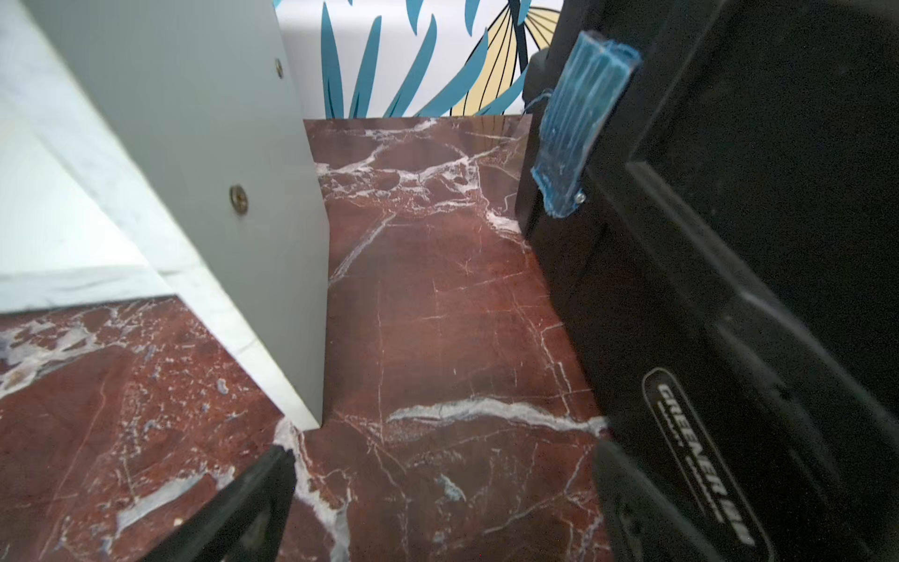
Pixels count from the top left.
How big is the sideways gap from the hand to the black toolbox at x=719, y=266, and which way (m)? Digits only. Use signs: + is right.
0.082
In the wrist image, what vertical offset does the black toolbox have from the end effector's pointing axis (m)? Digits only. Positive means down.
-0.049
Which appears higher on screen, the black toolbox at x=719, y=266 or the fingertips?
the black toolbox at x=719, y=266
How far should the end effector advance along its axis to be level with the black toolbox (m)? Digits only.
0.024
